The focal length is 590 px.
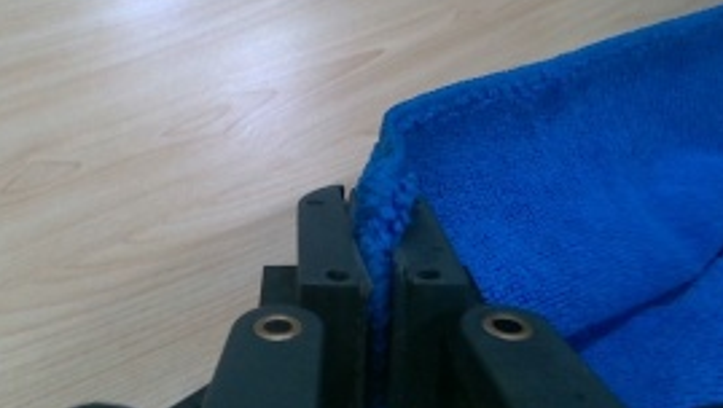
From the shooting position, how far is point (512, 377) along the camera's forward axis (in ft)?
0.210

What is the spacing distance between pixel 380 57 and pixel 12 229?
0.201 meters

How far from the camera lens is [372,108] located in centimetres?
28.5

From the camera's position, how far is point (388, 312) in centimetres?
8.7

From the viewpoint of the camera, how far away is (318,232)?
0.094 m

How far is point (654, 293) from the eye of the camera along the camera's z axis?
0.598 ft

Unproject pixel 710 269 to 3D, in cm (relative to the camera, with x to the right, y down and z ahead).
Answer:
(10.8, 2.1, 19.4)

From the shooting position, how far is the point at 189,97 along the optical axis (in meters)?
0.273

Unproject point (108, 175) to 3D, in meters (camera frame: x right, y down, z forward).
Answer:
(-0.104, -0.012, 0.230)

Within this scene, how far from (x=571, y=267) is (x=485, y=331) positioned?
0.369 ft

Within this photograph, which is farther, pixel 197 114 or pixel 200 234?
pixel 197 114

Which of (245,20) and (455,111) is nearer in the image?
(455,111)

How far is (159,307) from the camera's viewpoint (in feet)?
0.626

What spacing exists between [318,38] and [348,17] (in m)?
0.033

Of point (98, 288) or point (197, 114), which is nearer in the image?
point (98, 288)

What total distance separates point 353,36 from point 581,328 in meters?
0.215

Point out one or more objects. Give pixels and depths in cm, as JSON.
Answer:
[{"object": "cloth", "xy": [667, 242], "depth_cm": 18.9}]

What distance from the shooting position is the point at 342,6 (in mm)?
356
